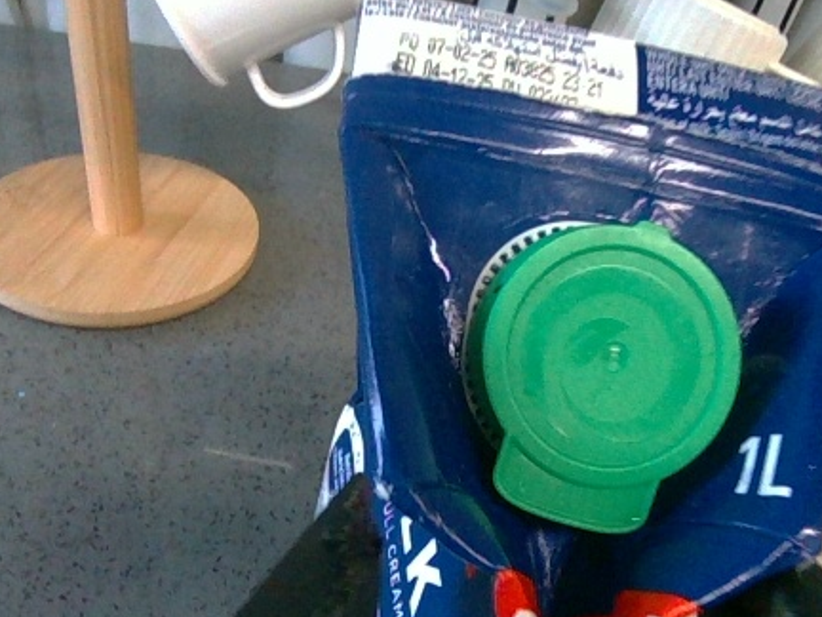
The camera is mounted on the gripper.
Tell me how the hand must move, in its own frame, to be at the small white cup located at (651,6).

Right by 0.071 m / up by 0.028 m / forward by 0.244 m

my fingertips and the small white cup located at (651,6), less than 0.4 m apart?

Yes

